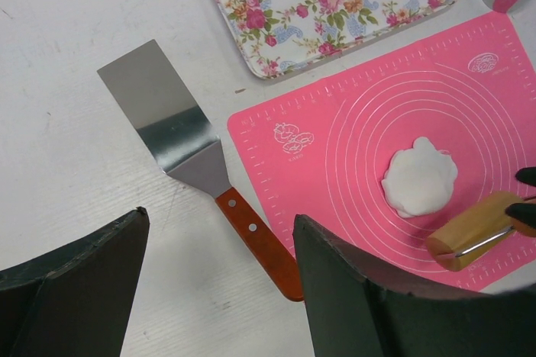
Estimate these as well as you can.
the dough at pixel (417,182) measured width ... 0.089 meters
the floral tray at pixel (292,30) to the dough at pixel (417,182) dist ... 0.225 meters
